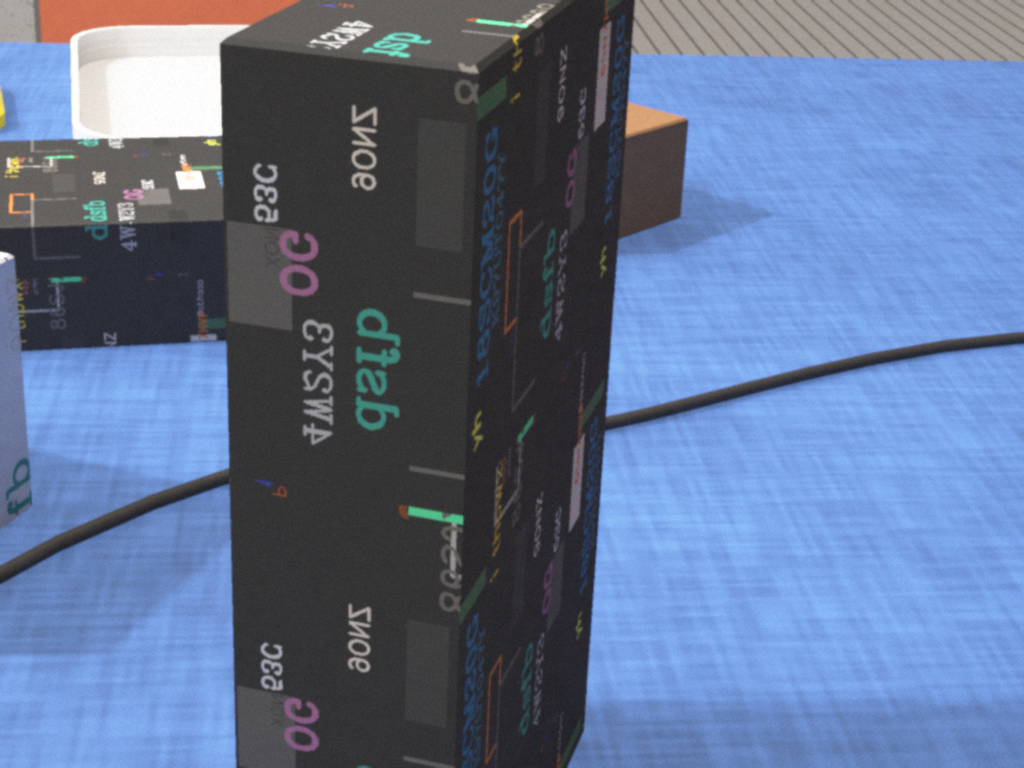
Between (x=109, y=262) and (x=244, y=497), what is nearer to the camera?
(x=244, y=497)

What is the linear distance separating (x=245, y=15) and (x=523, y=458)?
3313 millimetres

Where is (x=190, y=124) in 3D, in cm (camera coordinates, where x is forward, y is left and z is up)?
(76.2, 13.5, 10.9)

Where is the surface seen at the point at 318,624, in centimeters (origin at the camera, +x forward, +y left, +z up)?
(26.9, 2.9, -3.6)

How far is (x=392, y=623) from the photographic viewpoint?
0.266 m

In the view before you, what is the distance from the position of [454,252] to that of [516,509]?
60 millimetres

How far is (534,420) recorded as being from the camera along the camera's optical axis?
0.289m

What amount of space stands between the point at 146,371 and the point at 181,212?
49 mm

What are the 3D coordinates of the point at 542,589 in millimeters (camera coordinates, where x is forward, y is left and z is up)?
(314, -5, -36)

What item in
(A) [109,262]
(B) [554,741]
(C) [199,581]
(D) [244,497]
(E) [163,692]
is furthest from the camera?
(A) [109,262]

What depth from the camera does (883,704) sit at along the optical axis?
0.390 metres

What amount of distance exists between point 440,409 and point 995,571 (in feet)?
0.782

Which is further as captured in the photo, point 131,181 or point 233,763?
point 131,181

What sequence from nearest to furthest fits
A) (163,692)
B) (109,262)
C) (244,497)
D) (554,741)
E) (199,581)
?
(244,497)
(554,741)
(163,692)
(199,581)
(109,262)

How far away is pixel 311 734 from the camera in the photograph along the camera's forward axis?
27.8 centimetres

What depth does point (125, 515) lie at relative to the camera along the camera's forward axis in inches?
17.61

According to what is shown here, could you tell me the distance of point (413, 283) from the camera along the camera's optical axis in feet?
0.799

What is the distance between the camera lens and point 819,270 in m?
0.639

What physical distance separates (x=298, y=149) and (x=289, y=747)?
96 millimetres

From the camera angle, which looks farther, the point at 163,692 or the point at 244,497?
the point at 163,692

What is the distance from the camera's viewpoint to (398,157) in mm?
237

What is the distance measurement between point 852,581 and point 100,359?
23.6cm

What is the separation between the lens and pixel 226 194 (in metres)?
0.246
